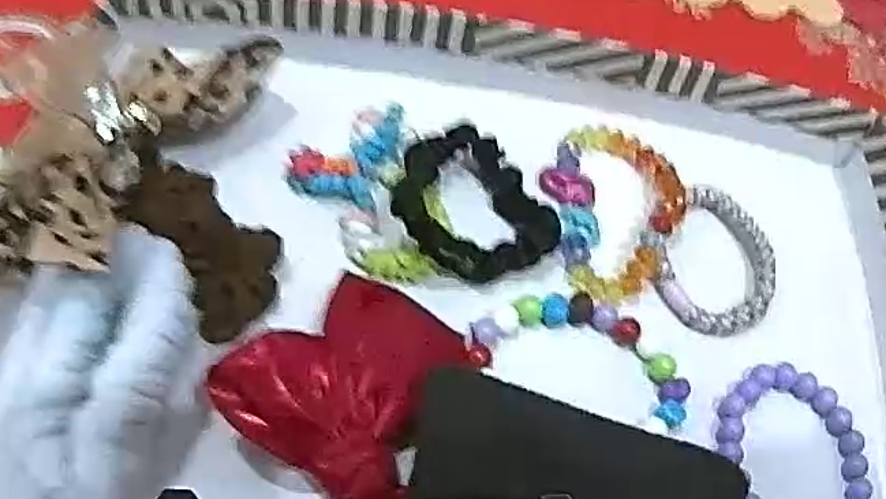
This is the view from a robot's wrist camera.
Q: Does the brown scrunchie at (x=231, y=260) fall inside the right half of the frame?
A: no
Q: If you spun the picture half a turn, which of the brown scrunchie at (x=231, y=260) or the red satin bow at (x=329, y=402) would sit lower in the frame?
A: the brown scrunchie
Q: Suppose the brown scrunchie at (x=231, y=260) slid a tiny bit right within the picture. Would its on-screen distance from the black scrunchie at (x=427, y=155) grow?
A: no
